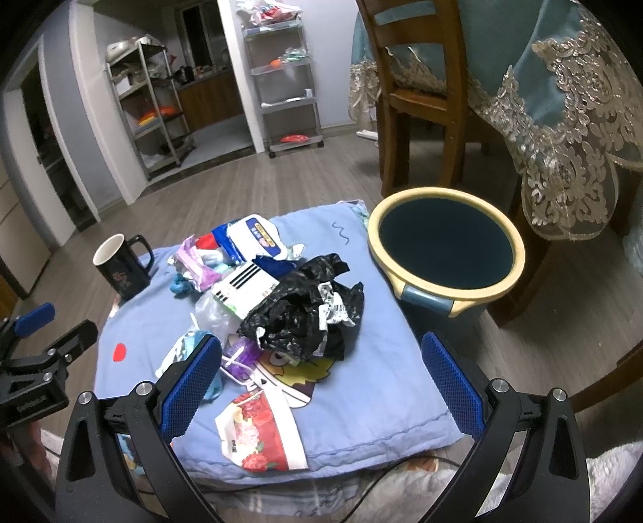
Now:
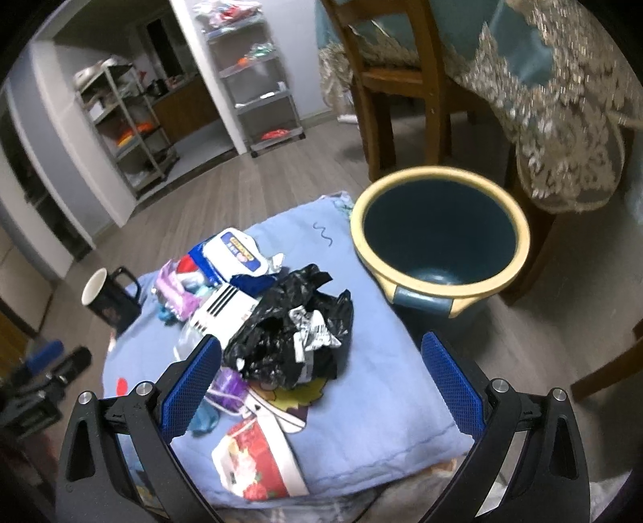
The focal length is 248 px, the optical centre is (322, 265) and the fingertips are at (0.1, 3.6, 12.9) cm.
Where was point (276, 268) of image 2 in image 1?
[295, 257]
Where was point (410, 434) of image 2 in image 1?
[409, 418]
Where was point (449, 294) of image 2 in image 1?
[451, 295]
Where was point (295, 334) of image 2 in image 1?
[320, 306]
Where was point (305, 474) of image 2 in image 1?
[305, 448]
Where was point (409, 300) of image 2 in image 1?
[415, 297]
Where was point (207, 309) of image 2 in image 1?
[230, 282]
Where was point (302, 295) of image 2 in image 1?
[327, 276]
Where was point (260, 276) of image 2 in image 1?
[280, 260]
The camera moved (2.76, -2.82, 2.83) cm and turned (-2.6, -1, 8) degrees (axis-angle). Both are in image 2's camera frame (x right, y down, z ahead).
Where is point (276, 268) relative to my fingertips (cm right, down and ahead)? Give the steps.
Match in image 1: (295, 257)
Lens distortion: small
Without the rotation = (295, 257) rotated by (2.6, 1, -8) degrees = (298, 249)
Disparity in x = 298 - 276 = 22 px
Pixels from centre = 298 - 322 = -24 px
Depth = (focal length × move right - pixels from centre × move ahead) / disparity = (248 × 2.76 - (-24) × 2.83) / 22 = (684.48 - (-67.92)) / 22 = 752.4 / 22 = 34.2 cm
Right of the camera = (x - centre x) × depth / focal length = (276 - 322) × 34.2 / 248 = -6.3 cm
Down from the camera = (y - centre y) × depth / focal length = (268 - 265) × 34.2 / 248 = 0.4 cm
Offset = (right, down, depth) - fingertips = (-6.3, 0.4, 34.2) - (0.1, 3.6, 12.9) = (-6.4, -3.2, 21.3) cm
Would the fingertips close on that exact spot? no
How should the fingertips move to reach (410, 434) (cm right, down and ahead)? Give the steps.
Match in image 1: (409, 418)
Lens distortion: too large to triangulate
Estimated depth ≈ 18.0 cm
Right of the camera ≈ 8.2 cm
Down from the camera ≈ 15.7 cm
Offset = (right, down, depth) - fingertips = (8.2, 15.7, 18.0) - (0.1, 3.6, 12.9) = (8.1, 12.1, 5.1) cm
Would the fingertips close on that exact spot? no
